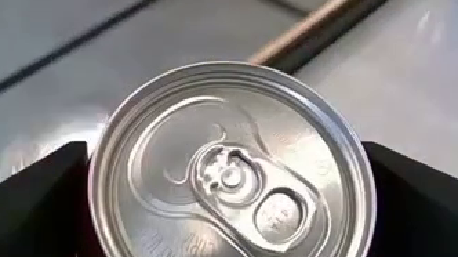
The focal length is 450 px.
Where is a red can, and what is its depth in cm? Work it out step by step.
Location: (229, 227)
Endpoints: (88, 196), (374, 196)
Size in the image = 374 - 88 = 286 px
True size ~ 5.5 cm
Depth = focal length * true size / size in the image = 450 * 5.5 / 286 = 8.7 cm
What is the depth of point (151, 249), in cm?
8.0
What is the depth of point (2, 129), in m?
1.626
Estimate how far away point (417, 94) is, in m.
0.347
